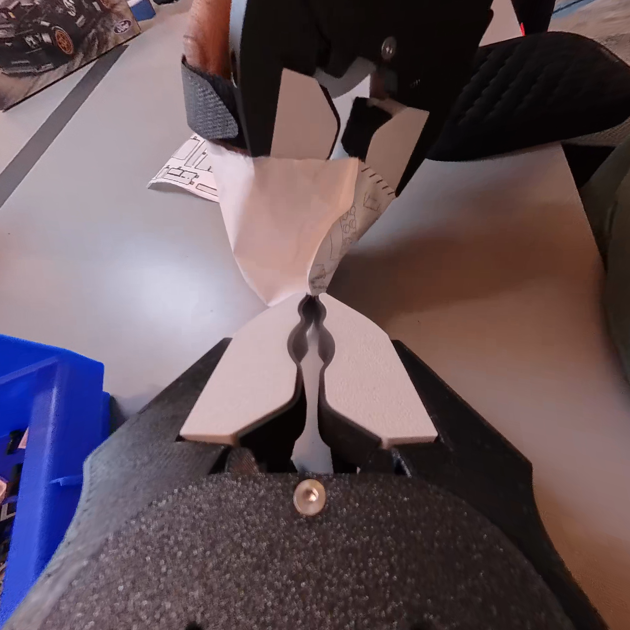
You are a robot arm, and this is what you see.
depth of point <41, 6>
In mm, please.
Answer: 378 millimeters
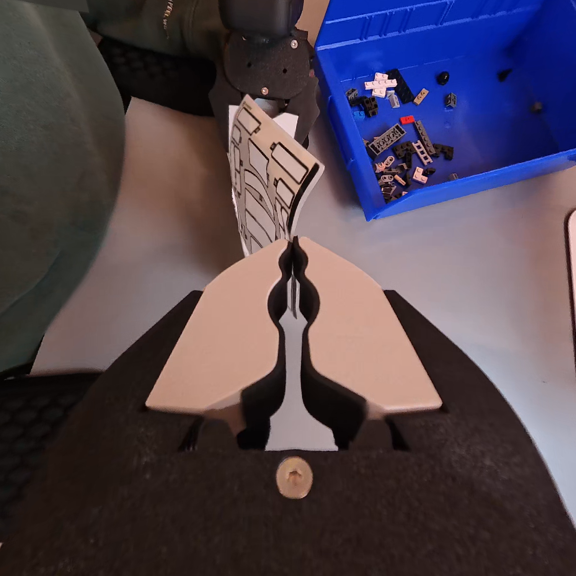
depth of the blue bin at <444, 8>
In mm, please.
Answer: 305 millimeters
